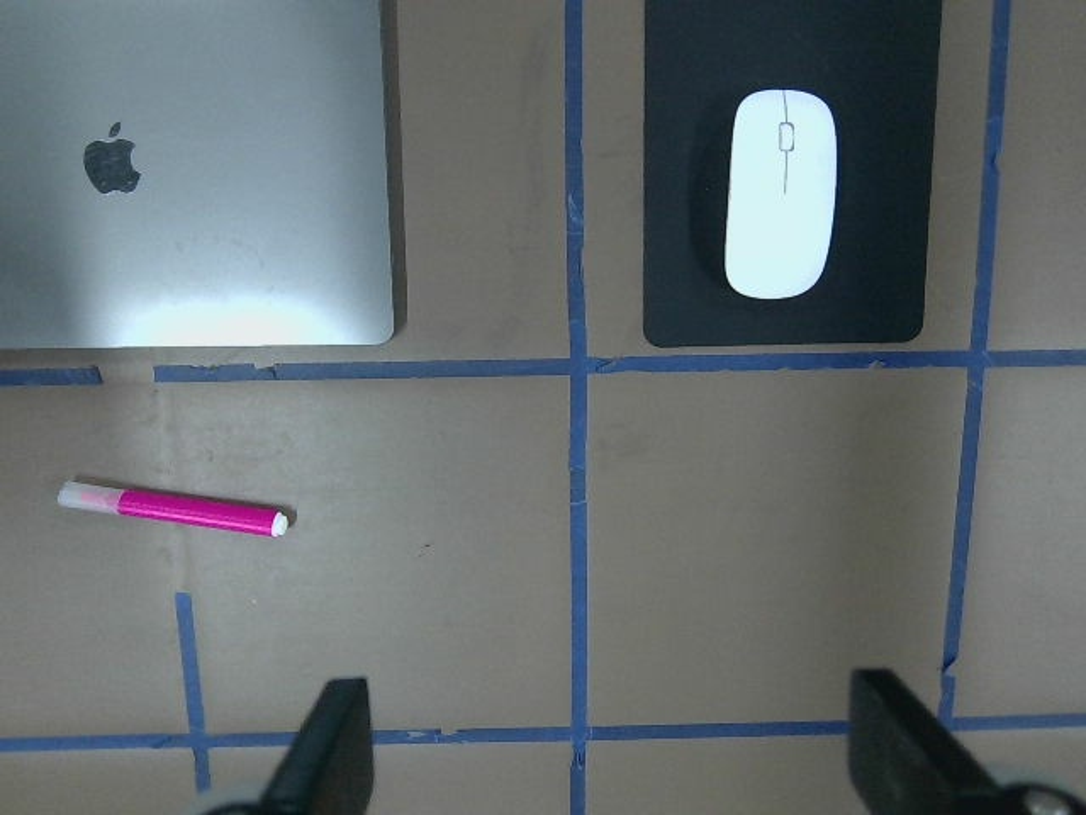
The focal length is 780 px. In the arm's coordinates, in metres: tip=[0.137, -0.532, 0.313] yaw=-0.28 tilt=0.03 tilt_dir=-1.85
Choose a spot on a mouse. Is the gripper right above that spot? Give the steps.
Mouse: at (783, 182)
Where the gripper would land: (568, 440)
Error right in the image ~ 0.117 m
Error up in the image ~ 0.146 m
Image right, in the arm's axes = (cos(yaw), sin(yaw)) = (cos(-0.28), sin(-0.28)) = (0.961, -0.276)
Image up, in the arm's axes = (-sin(yaw), cos(yaw)) = (0.276, 0.961)
Move = error right * image right + error up * image up = 0.117 * (0.961, -0.276) + 0.146 * (0.276, 0.961) = (0.153, 0.108) m
Target = tip + move = (0.137, -0.532) + (0.153, 0.108) = (0.290, -0.424) m
Distance to move = sqrt(0.153**2 + 0.108**2) = 0.187 m
Lined up (within 0.02 m)? 0.187 >= 0.02, so no
